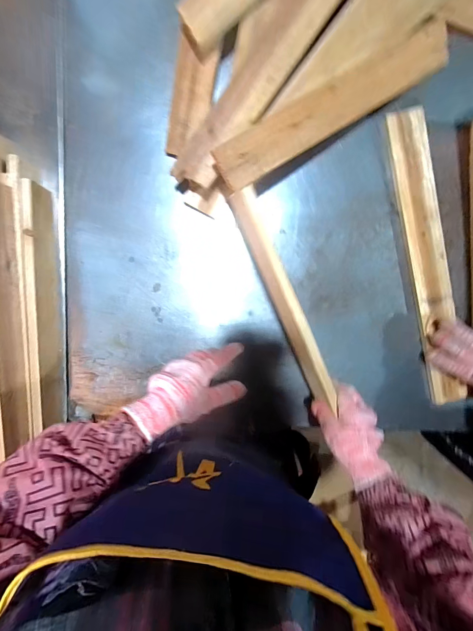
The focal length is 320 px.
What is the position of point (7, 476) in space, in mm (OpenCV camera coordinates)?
(-217, 152, 299)

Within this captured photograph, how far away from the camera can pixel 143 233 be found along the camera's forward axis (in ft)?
1.742

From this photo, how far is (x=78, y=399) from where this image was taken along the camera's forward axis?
1.846 ft

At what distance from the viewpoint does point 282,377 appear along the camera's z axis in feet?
1.806

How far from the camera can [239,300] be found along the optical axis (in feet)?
1.832

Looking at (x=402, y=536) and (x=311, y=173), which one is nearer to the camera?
(x=402, y=536)

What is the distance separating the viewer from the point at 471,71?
0.524 meters

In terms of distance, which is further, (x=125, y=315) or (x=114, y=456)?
(x=125, y=315)

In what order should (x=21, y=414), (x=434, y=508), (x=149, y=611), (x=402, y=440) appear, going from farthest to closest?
(x=402, y=440) → (x=21, y=414) → (x=434, y=508) → (x=149, y=611)

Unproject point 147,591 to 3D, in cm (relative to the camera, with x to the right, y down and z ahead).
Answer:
(-4.6, 14.2, 16.3)

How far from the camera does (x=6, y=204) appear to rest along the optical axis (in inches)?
17.87

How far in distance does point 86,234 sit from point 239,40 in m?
0.372

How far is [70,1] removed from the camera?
18.89 inches

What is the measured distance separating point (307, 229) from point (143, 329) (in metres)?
0.333

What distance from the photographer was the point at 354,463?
42.8cm

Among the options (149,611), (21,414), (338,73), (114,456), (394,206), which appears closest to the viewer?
(149,611)

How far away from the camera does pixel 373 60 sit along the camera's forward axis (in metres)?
0.451

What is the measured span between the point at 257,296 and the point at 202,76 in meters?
0.348

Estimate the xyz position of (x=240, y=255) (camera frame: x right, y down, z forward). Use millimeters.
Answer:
(6, -105, 549)

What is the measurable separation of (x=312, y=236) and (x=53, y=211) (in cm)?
43.4

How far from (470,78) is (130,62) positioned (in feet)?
1.823

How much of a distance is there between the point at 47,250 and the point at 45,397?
0.782 feet

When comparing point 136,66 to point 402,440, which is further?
point 402,440
